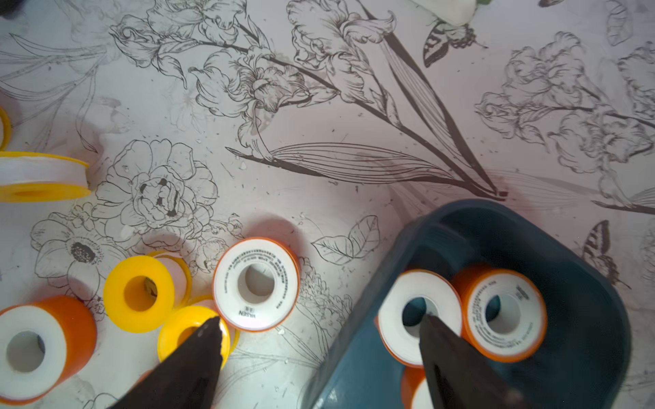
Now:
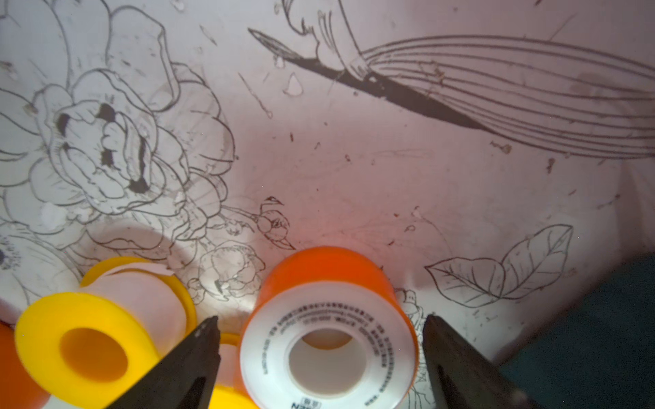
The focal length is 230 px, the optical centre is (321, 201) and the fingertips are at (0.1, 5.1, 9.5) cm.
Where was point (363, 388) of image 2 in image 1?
[274, 297]
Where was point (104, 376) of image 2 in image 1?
[142, 309]
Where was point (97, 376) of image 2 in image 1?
[139, 309]
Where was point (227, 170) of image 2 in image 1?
[213, 202]
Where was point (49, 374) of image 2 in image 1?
[115, 309]
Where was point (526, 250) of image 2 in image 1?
[358, 229]
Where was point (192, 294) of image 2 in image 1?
[191, 270]
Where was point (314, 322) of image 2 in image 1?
[249, 260]
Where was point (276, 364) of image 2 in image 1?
[231, 287]
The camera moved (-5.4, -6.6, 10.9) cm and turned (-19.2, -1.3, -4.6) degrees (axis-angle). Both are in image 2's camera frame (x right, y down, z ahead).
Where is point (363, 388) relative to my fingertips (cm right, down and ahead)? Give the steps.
Match in image 1: (274, 297)
Lens distortion: small
With the camera's turn undone = (274, 297) rotated by (19.2, 1.3, 4.6) degrees = (279, 211)
Disparity in y = 211 − 388 = -177 px
Pixels from centre = 211 − 201 = 10 px
Depth = (focal length × move down − pixels from centre × move ahead) ÷ disparity = (230 × (-6.6) − 10 × 10.9) ÷ (-177) = (-1518 − 109) ÷ (-177) = -1627 ÷ (-177) = 9.2 cm
Right of the camera ≈ 1.7 cm
Down from the camera ≈ 7.0 cm
From the fingertips = (right, down, depth) − fingertips = (1.7, 7.0, 9.2) − (0.1, 5.1, 9.5) = (1.6, 1.9, -0.3) cm
Between the fingers? maybe
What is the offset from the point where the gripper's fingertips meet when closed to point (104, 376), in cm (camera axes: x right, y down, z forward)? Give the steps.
Match in image 1: (142, 309)
Lens distortion: small
With the camera's turn undone = (142, 309) rotated by (19.2, 1.3, 4.6) degrees = (160, 211)
Disparity in y = 211 − 376 = -165 px
Pixels from centre = 211 − 201 = 10 px
Depth = (focal length × move down − pixels from centre × move ahead) ÷ disparity = (230 × (-6.6) − 10 × 10.9) ÷ (-165) = (-1518 − 109) ÷ (-165) = -1627 ÷ (-165) = 9.9 cm
Right of the camera ≈ -9.3 cm
Down from the camera ≈ 7.1 cm
From the fingertips = (right, down, depth) − fingertips = (-9.3, 7.1, 9.9) − (0.1, 5.1, 9.5) = (-9.4, 2.0, 0.4) cm
Between the fingers? no
